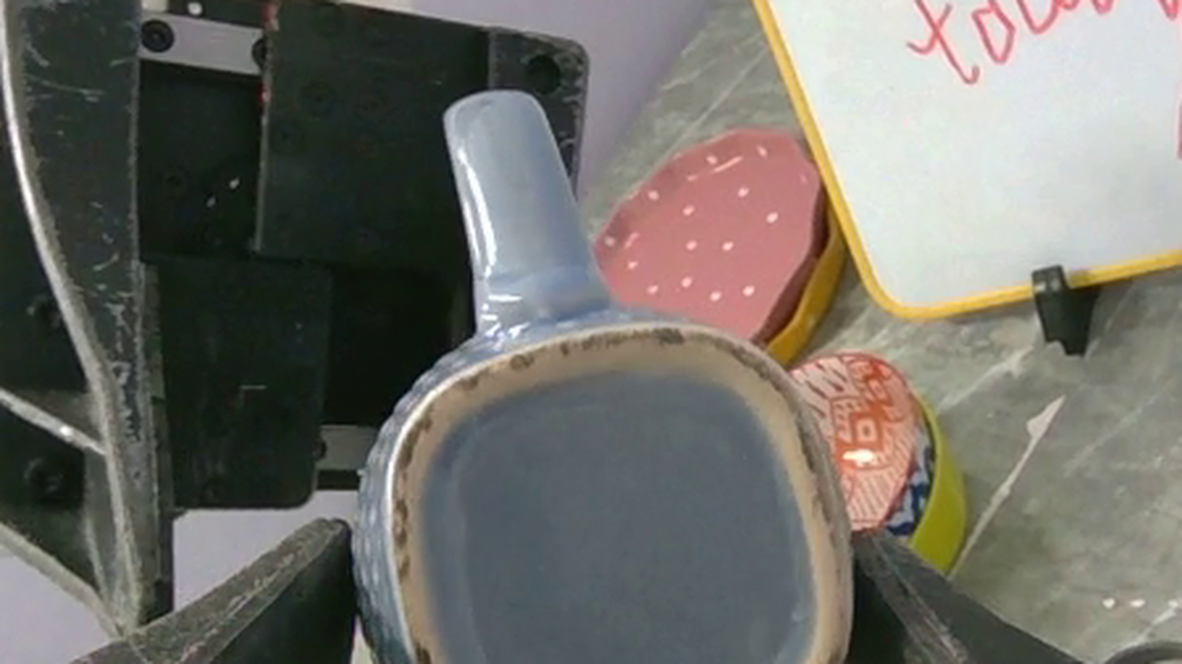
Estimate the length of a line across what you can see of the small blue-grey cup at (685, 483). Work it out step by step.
Real size ≈ 4.6 cm
Endpoints: (393, 416), (846, 520)
Size in the image = √((846 − 393)² + (520 − 416)²) = 465 px
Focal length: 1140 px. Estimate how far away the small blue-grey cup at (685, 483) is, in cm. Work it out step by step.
Distance = focal length × real size ÷ size in the image = 1140 × 4.6 ÷ 465 = 11.3 cm
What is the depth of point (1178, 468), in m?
0.432
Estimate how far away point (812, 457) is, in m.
0.114
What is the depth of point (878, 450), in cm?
44.3
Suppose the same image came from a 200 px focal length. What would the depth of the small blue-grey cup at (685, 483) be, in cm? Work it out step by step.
Distance = focal length × real size ÷ size in the image = 200 × 4.6 ÷ 465 = 2.0 cm
